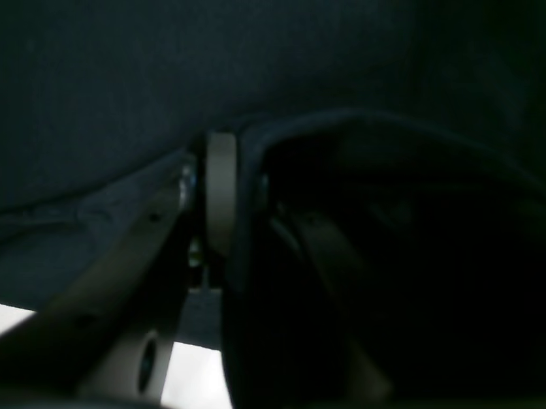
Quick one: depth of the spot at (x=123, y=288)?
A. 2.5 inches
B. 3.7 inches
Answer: A
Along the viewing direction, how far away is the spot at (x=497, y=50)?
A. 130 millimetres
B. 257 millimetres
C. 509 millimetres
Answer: A
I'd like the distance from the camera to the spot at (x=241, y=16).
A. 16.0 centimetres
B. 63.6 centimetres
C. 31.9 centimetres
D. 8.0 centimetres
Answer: A
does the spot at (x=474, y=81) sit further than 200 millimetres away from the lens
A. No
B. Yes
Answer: A
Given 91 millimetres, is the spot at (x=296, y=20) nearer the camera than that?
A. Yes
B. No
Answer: B
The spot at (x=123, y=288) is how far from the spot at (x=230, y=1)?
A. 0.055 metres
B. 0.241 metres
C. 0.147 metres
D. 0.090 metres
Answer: C
